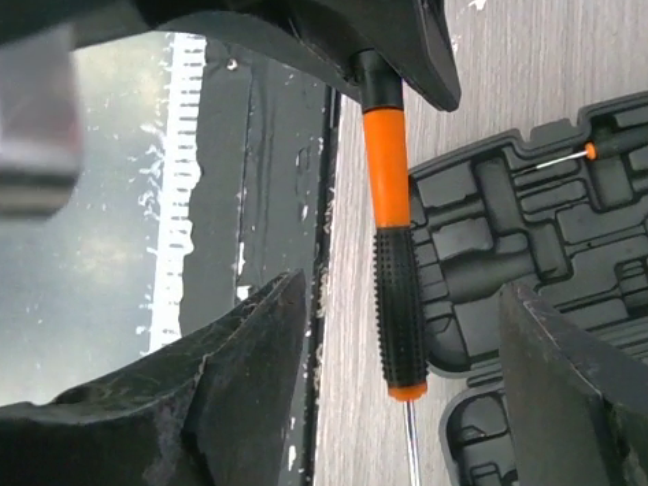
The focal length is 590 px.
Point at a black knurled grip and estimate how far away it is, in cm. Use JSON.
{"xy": [397, 284], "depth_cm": 15.9}
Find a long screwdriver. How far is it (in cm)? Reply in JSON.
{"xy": [381, 88], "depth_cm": 16.1}
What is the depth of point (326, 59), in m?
0.15
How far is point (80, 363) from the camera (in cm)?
46.4
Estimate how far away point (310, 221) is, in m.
0.44
